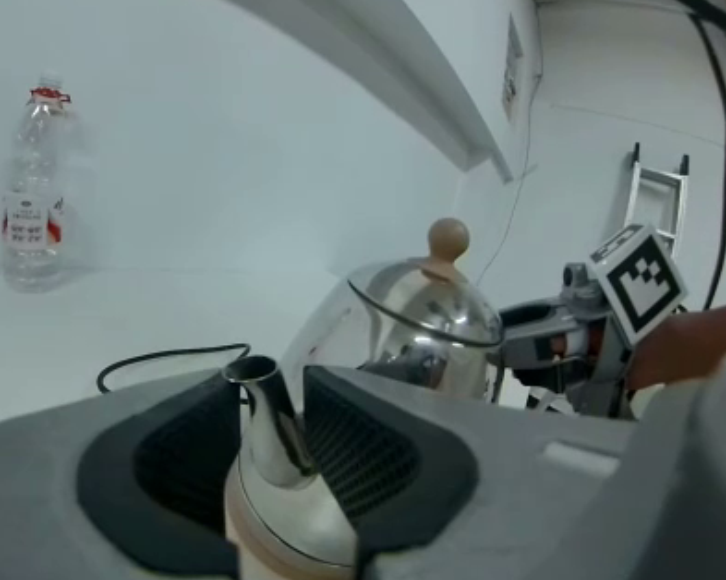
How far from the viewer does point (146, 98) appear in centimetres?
28.8

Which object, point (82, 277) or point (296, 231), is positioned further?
point (296, 231)

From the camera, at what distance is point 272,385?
3.93 inches

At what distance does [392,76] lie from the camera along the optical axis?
2.354ft

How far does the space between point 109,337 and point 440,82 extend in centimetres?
109.4

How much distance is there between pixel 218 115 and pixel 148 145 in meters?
0.145

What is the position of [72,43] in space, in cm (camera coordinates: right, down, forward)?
(-39.1, -35.0, 15.5)

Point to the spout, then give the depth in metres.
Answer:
(263,425), 0.102 metres

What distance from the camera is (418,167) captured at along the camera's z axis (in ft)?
3.396

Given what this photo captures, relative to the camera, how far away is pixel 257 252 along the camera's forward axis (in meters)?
0.623

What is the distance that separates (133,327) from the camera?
324 millimetres

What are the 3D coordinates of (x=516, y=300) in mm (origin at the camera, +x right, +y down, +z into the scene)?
(1062, 91, 1954)

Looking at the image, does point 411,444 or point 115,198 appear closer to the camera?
point 411,444

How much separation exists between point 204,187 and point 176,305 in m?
0.234

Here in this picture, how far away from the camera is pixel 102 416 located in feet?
0.167

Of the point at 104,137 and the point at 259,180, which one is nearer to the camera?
the point at 104,137

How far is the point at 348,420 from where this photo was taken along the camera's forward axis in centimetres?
8.6

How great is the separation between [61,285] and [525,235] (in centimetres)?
231.1
